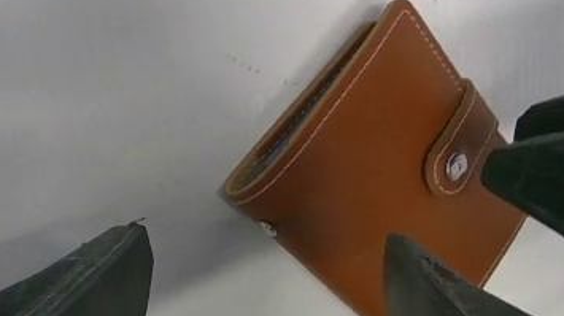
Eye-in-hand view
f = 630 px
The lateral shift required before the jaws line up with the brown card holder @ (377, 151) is 3 cm right.
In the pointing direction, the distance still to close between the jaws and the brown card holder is 4 cm.
